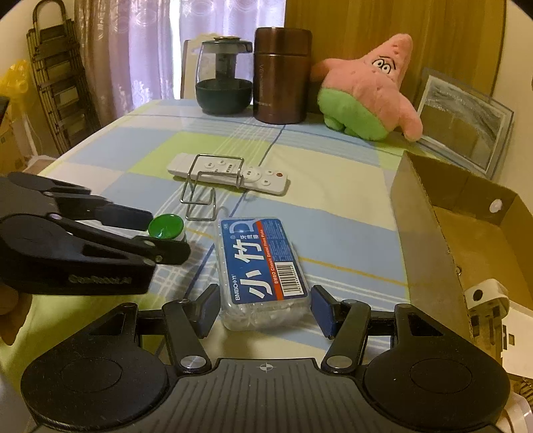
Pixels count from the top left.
Edge to edge, the blue label spans 4.0 centimetres.
The segment joining the blue label seen at (x=263, y=272) and the cardboard box seen at (x=456, y=242) has a length of 23.9 centimetres.
The blue label is at a depth of 14.0 centimetres.
